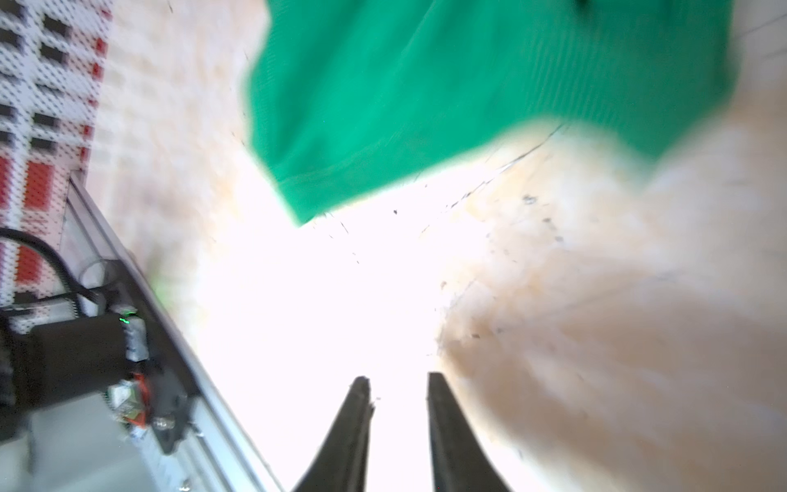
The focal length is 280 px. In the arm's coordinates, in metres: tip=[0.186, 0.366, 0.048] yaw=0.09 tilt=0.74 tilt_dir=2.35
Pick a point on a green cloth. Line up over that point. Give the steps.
Green cloth: at (386, 84)
Spot straight below the gripper: (435, 364)
Error right in the image ~ -0.020 m
Error up in the image ~ 0.126 m
Image right, in the arm's axes = (cos(yaw), sin(yaw)) = (cos(0.09), sin(0.09)) = (0.996, 0.090)
Image up, in the arm's axes = (-sin(yaw), cos(yaw)) = (-0.090, 0.996)
Move = error right * image right + error up * image up = -0.020 * (0.996, 0.090) + 0.126 * (-0.090, 0.996) = (-0.031, 0.124) m
Goal = tip + move = (0.186, 0.366) + (-0.031, 0.124) = (0.155, 0.490) m
Distance to move = sqrt((-0.031)**2 + 0.124**2) = 0.128 m
Already lined up (within 0.02 m)? 0.128 >= 0.02, so no
